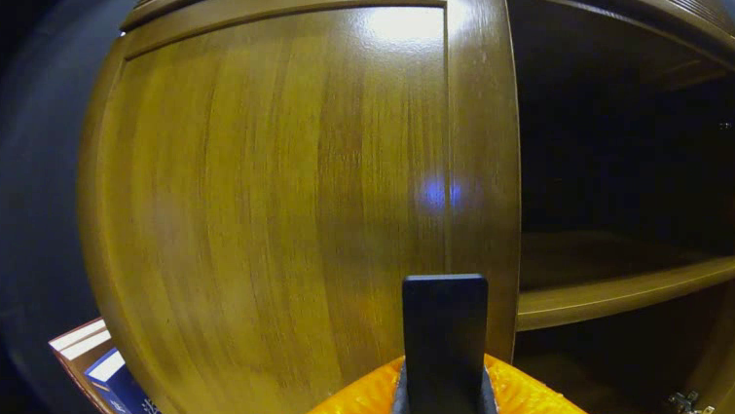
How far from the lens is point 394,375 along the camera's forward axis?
11.2 cm

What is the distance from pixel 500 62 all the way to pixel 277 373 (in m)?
0.212

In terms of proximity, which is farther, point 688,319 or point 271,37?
point 688,319

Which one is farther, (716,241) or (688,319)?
(688,319)

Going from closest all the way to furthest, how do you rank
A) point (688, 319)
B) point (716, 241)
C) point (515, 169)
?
point (515, 169) < point (716, 241) < point (688, 319)

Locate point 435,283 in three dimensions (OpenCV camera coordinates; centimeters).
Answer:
(2.3, 3.0, 10.2)

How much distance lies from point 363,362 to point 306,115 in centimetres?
13.5

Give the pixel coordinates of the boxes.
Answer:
(122, 392)

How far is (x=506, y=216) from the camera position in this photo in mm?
125

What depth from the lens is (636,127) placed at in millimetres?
271

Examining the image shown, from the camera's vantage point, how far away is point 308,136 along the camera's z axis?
132 mm

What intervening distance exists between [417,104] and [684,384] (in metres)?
0.437

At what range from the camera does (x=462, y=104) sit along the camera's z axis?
124mm

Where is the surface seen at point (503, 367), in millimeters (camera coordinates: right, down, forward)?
(52, 76, 104)

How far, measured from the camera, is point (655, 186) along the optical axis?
245mm

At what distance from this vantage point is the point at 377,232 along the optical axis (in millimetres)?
133

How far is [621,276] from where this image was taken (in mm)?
149

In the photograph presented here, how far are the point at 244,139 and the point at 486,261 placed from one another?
0.126 meters
